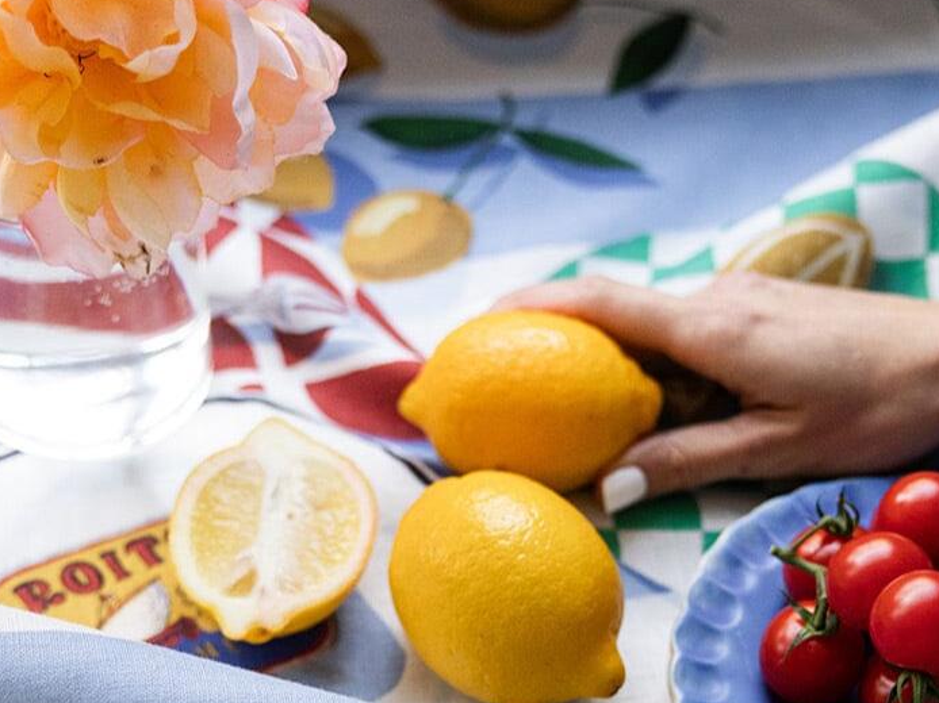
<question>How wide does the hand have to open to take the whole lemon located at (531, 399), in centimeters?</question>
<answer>4.7 cm wide.</answer>
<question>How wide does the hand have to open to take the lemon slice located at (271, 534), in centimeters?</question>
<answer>5.5 cm wide.</answer>
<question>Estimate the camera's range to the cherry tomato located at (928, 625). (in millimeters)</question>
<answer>Around 569 mm.</answer>
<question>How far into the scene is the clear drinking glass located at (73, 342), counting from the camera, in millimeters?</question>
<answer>Roughly 631 mm.</answer>
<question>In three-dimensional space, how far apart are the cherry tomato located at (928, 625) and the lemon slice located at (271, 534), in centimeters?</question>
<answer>Somewhere around 18.3 cm.</answer>
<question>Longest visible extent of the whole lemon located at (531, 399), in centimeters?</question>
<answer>Around 7.4 cm long.</answer>
